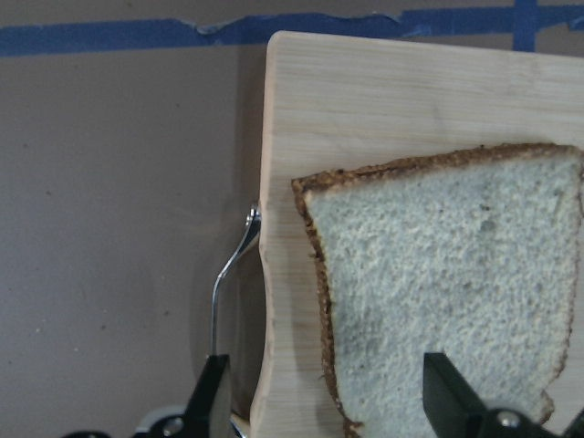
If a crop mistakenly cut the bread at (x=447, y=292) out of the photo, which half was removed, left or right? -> right
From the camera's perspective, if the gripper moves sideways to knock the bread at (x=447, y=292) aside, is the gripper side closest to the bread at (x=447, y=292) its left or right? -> right
